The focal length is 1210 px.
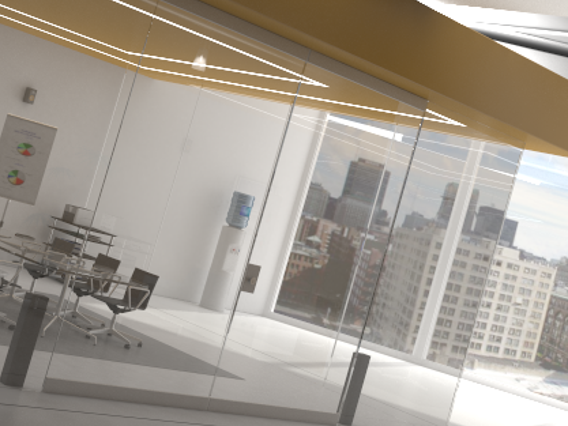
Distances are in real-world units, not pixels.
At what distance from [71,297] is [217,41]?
7.80ft

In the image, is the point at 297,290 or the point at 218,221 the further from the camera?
the point at 297,290

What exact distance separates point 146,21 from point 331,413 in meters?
4.41

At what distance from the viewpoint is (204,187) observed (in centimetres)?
1012

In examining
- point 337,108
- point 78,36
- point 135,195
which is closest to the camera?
point 78,36

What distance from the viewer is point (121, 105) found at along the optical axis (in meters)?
9.38

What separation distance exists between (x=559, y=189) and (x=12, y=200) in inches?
515

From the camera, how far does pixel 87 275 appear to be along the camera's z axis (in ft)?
31.2

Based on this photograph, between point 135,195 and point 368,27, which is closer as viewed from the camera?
point 135,195

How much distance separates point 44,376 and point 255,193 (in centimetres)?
240

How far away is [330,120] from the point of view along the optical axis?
1096 cm

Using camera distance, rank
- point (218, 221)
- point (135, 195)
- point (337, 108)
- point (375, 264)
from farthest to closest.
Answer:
point (375, 264), point (337, 108), point (218, 221), point (135, 195)

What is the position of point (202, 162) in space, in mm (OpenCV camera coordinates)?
(-677, -421, 10046)

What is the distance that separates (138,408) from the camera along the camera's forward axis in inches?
387

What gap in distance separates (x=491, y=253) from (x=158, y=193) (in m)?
4.56

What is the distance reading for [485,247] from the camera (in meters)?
12.9

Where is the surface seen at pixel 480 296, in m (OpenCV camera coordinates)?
(2.10, 0.89, 12.96)

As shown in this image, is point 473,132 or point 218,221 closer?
point 218,221

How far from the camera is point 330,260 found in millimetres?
11311

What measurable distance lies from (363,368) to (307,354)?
808mm

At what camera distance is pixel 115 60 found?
9259 millimetres

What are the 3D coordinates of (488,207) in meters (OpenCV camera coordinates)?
(2.17, -0.06, 12.78)

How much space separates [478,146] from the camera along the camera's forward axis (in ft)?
40.9
